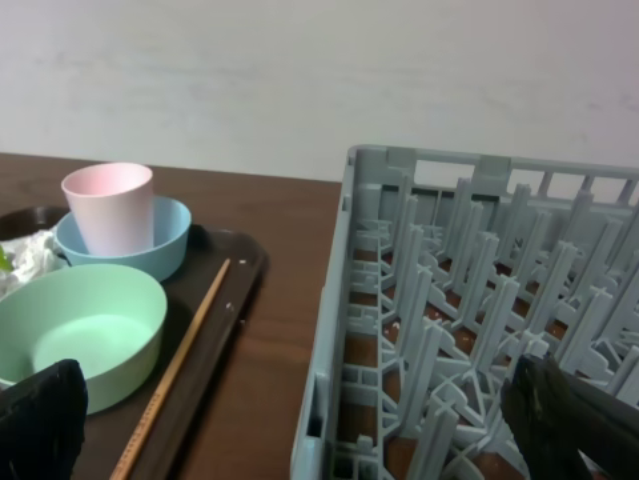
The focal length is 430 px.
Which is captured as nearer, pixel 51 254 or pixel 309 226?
pixel 51 254

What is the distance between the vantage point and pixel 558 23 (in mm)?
495

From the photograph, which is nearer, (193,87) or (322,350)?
(322,350)

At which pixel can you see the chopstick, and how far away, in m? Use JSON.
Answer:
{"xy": [173, 367], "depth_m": 0.298}

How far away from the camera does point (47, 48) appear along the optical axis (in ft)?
1.851

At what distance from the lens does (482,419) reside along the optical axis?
0.276m

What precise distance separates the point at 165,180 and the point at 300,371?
38.2 cm

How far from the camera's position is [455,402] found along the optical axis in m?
0.282

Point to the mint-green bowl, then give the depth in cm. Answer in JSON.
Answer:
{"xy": [67, 332], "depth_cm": 31.4}

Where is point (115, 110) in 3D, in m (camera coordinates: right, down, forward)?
(-0.294, -0.186, 0.597)

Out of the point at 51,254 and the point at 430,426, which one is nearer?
the point at 430,426

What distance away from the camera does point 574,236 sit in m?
0.426

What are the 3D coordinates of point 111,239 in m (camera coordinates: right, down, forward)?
(-0.179, -0.001, 0.358)

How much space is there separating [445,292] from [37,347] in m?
0.338

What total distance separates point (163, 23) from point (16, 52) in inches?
8.95

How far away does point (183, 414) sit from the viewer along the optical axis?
268 millimetres

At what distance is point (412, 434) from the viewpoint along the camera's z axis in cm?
26.5

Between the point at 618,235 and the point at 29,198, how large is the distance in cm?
65.4

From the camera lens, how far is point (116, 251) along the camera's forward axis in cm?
36.6
